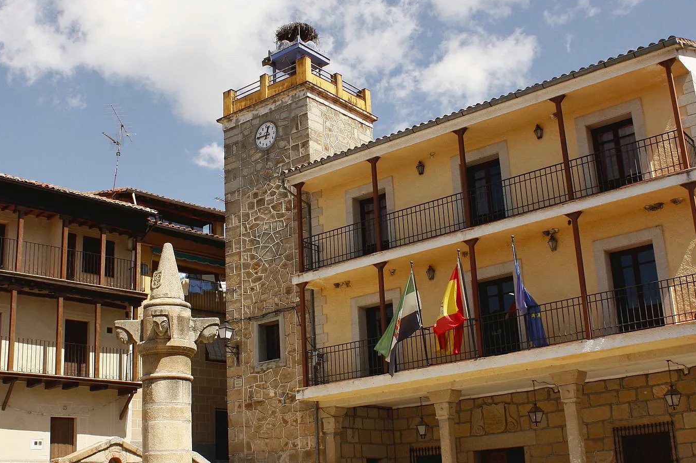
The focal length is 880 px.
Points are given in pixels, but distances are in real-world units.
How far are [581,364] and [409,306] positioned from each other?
3.48m

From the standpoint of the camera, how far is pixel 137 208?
25743 millimetres

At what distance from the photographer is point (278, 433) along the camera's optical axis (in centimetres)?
2041

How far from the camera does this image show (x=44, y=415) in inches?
908

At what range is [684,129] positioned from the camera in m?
15.9

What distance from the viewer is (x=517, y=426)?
18350mm

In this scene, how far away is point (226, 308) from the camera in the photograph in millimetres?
23413

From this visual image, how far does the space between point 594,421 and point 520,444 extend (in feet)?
5.55

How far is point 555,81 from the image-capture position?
16.6 meters

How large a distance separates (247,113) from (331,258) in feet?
16.8

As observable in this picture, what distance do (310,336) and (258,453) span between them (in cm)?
304

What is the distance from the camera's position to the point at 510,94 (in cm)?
1725

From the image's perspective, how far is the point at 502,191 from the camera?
18.4 m

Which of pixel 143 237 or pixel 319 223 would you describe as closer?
pixel 319 223

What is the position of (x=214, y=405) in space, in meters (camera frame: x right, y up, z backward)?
(-4.08, -5.35, -26.84)

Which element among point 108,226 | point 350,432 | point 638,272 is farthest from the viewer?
point 108,226

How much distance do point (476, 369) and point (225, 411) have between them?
41.8 ft

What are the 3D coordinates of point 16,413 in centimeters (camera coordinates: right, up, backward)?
(-856, -470, -2249)

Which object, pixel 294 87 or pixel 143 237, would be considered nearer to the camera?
pixel 294 87

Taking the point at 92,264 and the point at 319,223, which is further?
the point at 92,264

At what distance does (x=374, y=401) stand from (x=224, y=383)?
939 centimetres

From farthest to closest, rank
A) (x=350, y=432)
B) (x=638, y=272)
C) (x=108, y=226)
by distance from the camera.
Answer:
(x=108, y=226) → (x=350, y=432) → (x=638, y=272)

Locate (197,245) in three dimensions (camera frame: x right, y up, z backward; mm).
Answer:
(-4795, -442, -28059)
